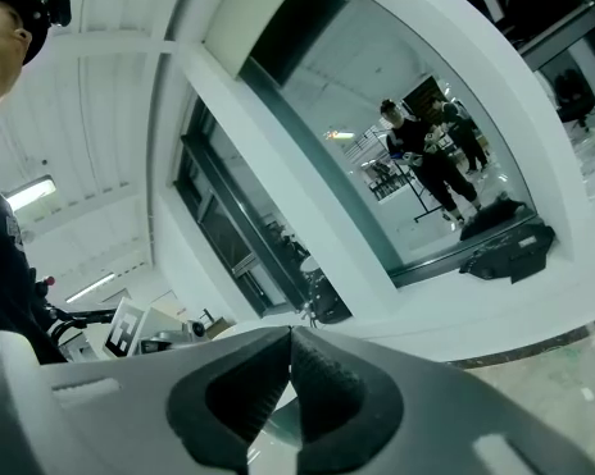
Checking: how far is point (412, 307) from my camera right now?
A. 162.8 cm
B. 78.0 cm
B.
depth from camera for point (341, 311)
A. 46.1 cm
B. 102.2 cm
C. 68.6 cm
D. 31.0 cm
B.
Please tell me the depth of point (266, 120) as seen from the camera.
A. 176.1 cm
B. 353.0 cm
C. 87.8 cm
C.
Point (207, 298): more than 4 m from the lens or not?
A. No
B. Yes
A.
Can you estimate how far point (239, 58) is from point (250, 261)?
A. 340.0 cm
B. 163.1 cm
B.
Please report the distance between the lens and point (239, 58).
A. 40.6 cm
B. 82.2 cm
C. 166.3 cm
B.
